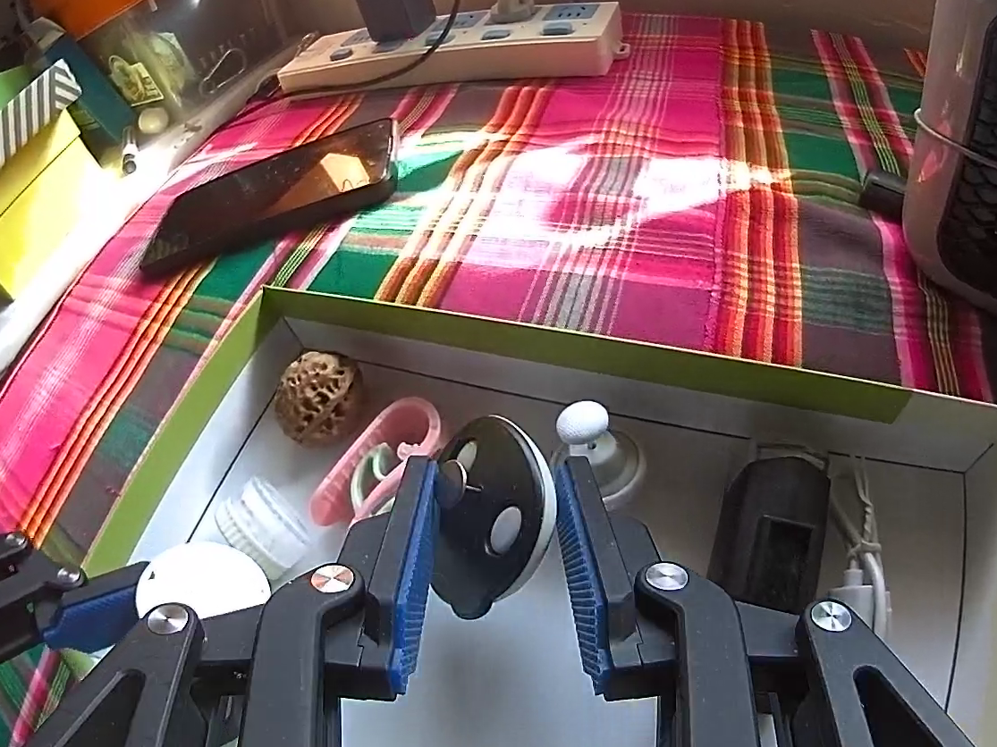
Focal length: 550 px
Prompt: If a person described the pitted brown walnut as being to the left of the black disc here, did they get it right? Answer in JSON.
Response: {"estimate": "yes"}

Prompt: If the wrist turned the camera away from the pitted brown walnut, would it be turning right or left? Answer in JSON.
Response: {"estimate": "right"}

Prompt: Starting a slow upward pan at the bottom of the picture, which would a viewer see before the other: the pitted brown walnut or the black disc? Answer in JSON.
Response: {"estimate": "the black disc"}

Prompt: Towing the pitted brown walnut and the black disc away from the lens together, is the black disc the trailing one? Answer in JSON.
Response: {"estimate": "yes"}

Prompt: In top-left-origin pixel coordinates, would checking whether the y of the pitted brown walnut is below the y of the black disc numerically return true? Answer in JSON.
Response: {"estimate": "yes"}

